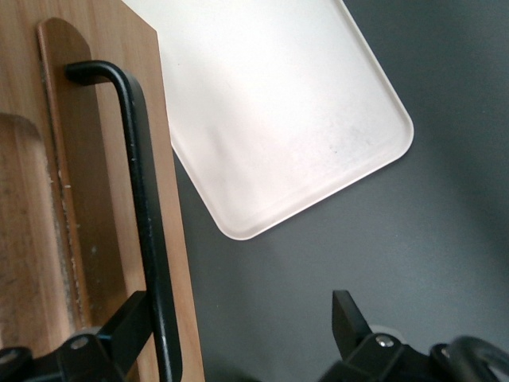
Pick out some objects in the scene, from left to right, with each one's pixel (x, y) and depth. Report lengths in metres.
wooden tray: [79, 249], 0.133 m
white plastic tray: [276, 107], 0.396 m

